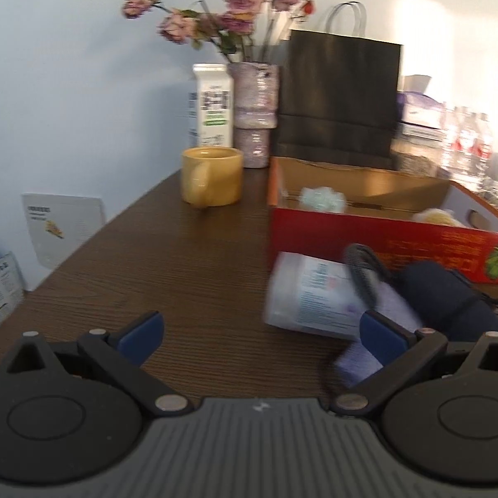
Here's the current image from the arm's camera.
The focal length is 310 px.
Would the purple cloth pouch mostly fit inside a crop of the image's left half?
no
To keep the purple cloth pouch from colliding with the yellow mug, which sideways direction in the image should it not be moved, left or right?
left
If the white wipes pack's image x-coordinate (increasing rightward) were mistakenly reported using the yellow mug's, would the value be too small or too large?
too small
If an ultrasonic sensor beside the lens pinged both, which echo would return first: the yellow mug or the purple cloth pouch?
the purple cloth pouch
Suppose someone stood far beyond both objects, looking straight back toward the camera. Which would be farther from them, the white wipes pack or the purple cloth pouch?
the purple cloth pouch
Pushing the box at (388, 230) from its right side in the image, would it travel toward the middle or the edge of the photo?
the middle
